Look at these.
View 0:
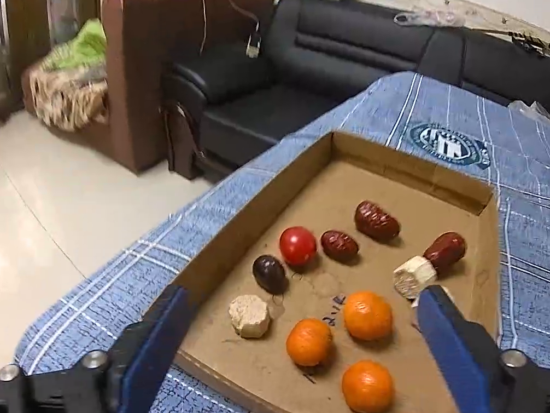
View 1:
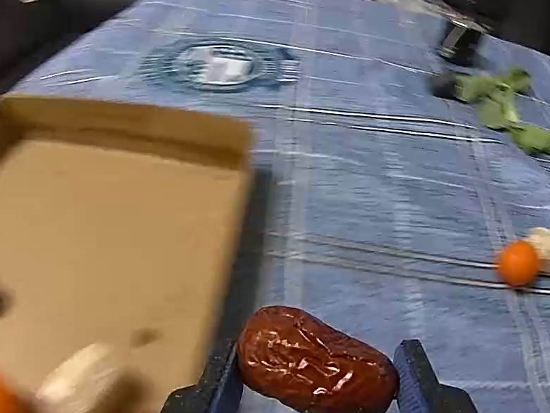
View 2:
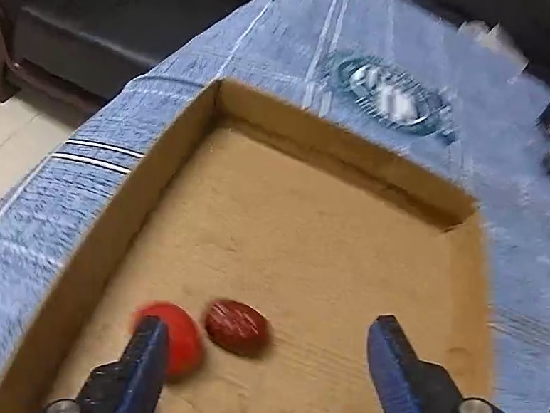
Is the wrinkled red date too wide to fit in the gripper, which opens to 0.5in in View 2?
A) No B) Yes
B
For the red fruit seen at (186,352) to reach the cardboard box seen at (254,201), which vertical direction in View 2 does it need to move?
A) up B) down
A
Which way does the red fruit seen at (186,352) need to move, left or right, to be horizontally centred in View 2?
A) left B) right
B
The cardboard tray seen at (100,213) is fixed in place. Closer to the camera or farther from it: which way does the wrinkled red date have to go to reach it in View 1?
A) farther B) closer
A
